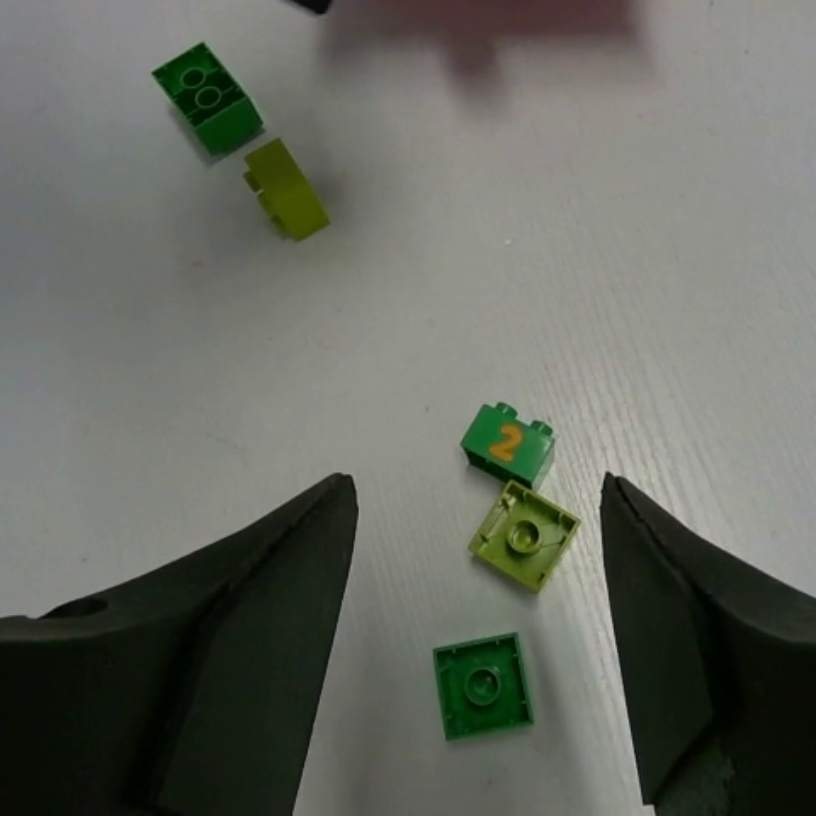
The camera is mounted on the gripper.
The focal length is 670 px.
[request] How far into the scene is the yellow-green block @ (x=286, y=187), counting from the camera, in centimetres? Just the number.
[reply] 29.7
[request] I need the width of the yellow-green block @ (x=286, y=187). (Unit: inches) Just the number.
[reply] 0.9
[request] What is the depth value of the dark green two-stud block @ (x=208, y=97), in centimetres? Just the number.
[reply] 33.3
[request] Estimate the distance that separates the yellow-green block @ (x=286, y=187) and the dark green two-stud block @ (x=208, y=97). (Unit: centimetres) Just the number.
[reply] 8.6
